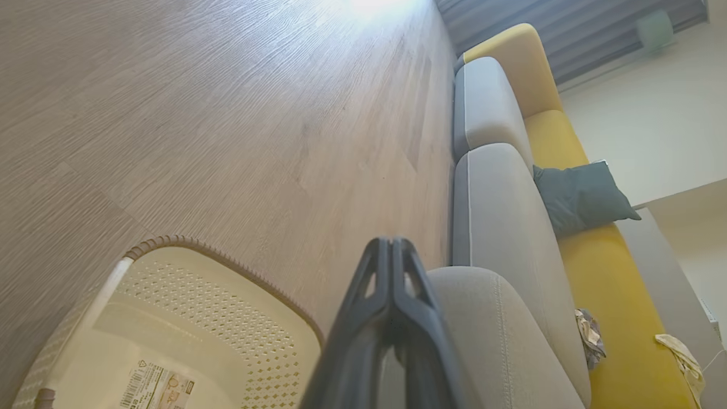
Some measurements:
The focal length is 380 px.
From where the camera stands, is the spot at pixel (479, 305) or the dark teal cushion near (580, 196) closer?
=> The spot at pixel (479, 305) is nearer the lens.
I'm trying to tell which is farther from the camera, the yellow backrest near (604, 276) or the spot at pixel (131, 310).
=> The farther one is the yellow backrest near (604, 276).
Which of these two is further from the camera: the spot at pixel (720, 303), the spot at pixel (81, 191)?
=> That would be the spot at pixel (720, 303).
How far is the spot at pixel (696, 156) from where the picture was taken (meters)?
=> It's 2.03 meters away.
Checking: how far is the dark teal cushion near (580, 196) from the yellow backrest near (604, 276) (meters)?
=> They're about 0.43 meters apart.
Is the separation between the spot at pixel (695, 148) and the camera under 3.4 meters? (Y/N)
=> Y
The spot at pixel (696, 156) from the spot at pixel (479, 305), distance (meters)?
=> That's roughly 2.28 meters.
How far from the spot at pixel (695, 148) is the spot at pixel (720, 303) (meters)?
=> 0.95 meters or so.
